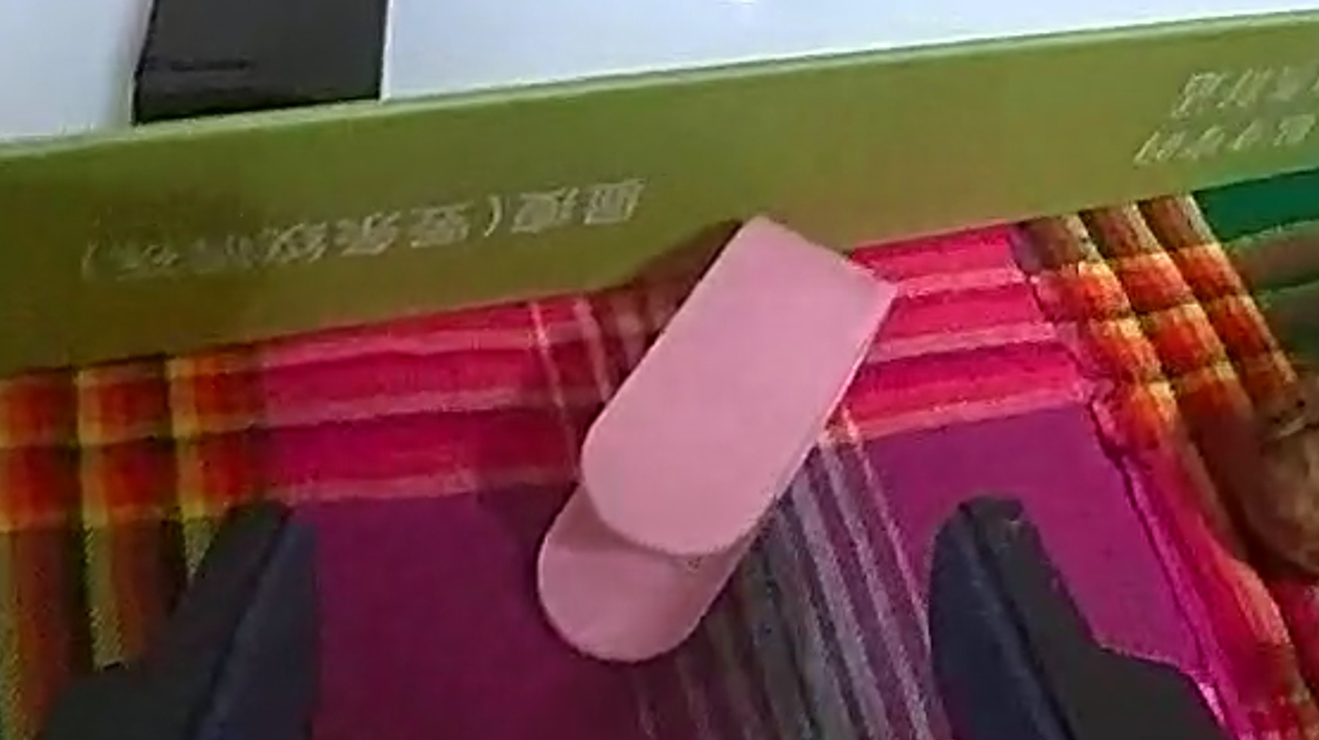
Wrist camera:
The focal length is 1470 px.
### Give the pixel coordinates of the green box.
column 627, row 210

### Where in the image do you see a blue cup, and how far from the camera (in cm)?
no blue cup visible

